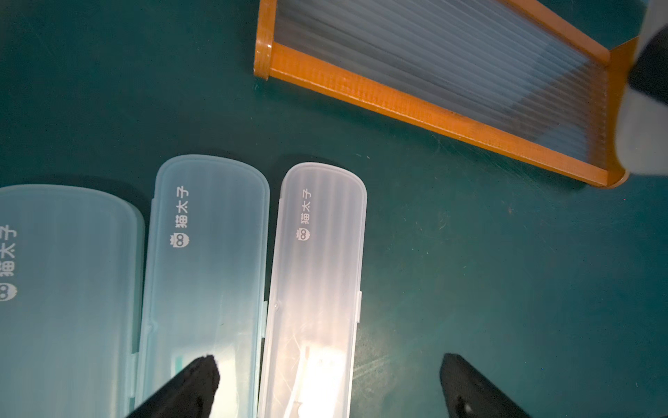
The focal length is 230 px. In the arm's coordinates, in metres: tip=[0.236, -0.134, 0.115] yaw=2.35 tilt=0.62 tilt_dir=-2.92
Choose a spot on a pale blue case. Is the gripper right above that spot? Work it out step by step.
Pale blue case: at (203, 315)
Spot straight below the gripper: (289, 297)
Offset right in the picture: about -0.059 m
Offset up in the picture: about -0.005 m
Picture right, in the arm's axes = (cos(yaw), sin(yaw)) = (cos(2.35), sin(2.35)) = (-0.703, 0.711)
Picture up, in the arm's axes = (-sin(yaw), cos(yaw)) = (-0.711, -0.703)
Move = offset right * picture right + offset up * picture up = -0.059 * (-0.703, 0.711) + (-0.005) * (-0.711, -0.703) = (0.045, -0.038) m
Target = tip + move = (0.236, -0.134) + (0.045, -0.038) = (0.281, -0.172) m
Distance to move = sqrt(0.045^2 + (-0.038)^2) = 0.059 m
Lined up (within 0.02 m)? 0.059 >= 0.02, so no
